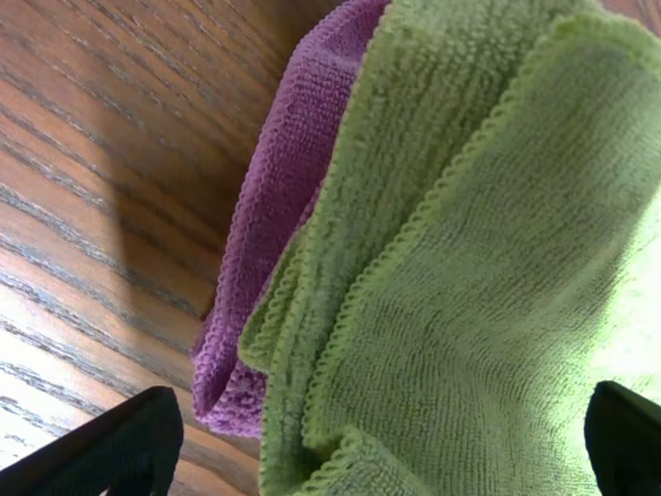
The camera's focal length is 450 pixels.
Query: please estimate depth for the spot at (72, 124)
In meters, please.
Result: 0.126 m
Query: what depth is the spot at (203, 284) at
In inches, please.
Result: 5.7 in
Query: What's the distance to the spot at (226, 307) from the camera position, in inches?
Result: 4.9 in
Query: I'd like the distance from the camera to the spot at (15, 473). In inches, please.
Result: 2.6 in
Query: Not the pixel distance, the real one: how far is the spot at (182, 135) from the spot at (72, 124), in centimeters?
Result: 2.7 cm
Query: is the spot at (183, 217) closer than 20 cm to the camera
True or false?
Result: true
